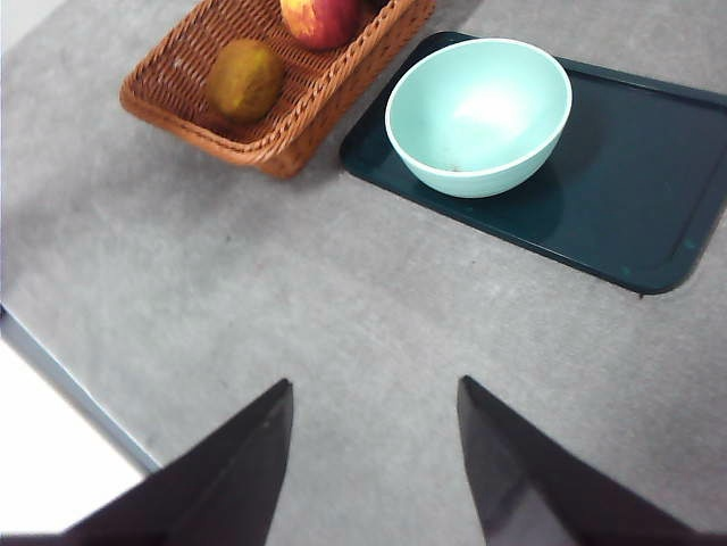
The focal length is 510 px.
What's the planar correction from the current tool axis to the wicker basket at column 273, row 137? left by 7.1 centimeters / up by 2.9 centimeters
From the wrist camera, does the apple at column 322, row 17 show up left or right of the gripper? left
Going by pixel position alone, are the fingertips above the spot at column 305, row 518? yes
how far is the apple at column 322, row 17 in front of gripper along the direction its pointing 37.6 centimeters
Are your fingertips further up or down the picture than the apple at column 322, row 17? down
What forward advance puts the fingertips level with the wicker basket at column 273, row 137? 27.2 centimeters
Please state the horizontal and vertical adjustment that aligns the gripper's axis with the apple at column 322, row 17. left by 4.3 centimeters / up by 11.4 centimeters
